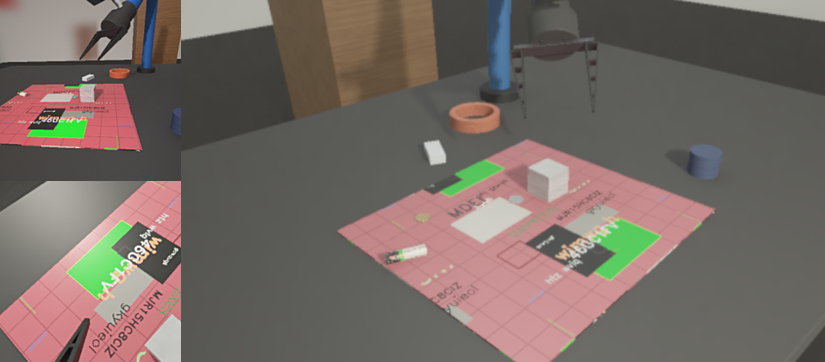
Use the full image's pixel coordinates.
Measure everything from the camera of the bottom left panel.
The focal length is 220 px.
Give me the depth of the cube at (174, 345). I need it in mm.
approximately 204 millimeters
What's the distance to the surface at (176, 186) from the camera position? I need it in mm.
approximately 352 millimeters
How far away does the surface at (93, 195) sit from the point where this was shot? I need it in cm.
approximately 40.1 centimeters
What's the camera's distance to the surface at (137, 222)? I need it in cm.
approximately 34.0 centimeters
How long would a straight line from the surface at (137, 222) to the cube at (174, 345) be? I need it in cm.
approximately 20.4 centimeters
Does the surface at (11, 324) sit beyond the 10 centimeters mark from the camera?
yep
